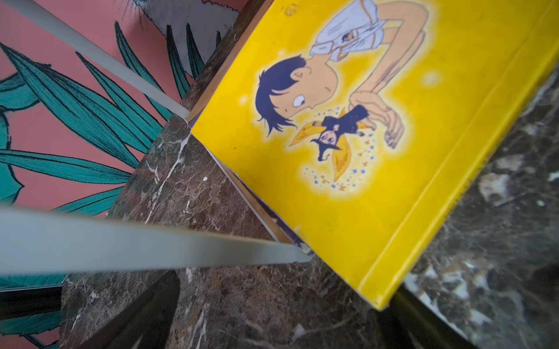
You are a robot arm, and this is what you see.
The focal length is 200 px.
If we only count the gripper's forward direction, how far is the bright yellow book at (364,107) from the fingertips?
Approximately 0.036 m.
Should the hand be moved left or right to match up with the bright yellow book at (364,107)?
Right, judging by the image.
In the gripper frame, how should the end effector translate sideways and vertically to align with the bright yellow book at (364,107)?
Move the gripper 0.045 m to the right and 0.070 m up.
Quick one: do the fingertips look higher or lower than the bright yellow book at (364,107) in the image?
In the image, the fingertips appear lower than the bright yellow book at (364,107).
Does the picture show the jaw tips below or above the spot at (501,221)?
In the picture, the jaw tips are below the spot at (501,221).
